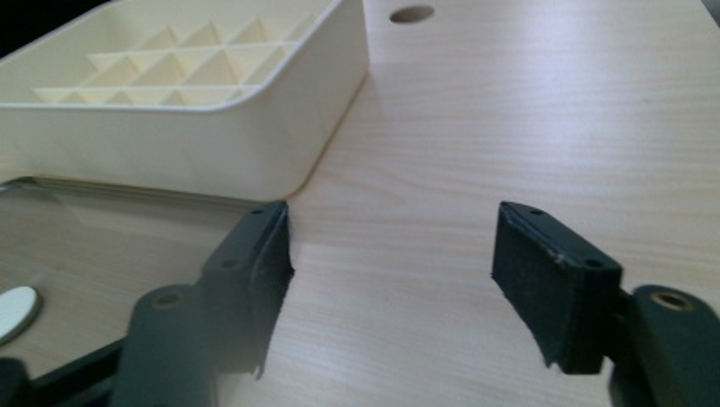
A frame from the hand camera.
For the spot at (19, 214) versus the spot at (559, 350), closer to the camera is the spot at (559, 350).
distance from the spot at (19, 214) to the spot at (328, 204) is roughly 0.249 m
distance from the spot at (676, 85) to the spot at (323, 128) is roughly 0.235 m
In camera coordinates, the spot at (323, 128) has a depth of 0.251 m.
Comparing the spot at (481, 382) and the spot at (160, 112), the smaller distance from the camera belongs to the spot at (481, 382).
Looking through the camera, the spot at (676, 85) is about 0.241 m away.
